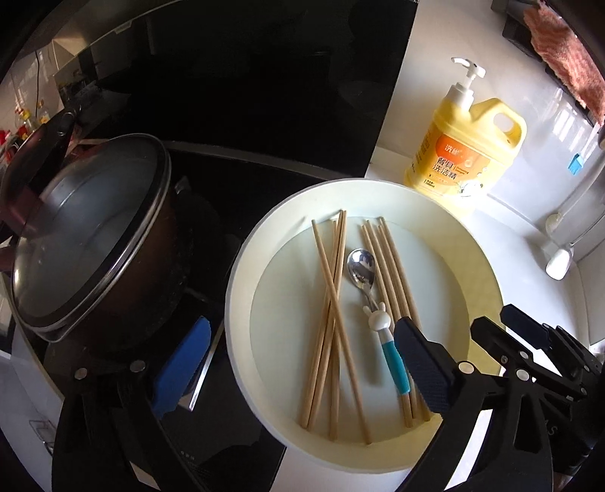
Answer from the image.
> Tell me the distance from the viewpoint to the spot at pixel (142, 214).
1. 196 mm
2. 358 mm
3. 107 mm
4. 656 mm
3
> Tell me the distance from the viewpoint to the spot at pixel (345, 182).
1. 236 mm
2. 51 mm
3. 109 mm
1
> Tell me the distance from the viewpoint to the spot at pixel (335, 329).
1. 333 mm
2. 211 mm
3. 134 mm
2
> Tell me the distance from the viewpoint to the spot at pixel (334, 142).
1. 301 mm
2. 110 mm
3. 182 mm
1
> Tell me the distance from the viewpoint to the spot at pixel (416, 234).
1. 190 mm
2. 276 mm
2
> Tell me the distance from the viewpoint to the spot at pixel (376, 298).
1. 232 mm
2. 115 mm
1
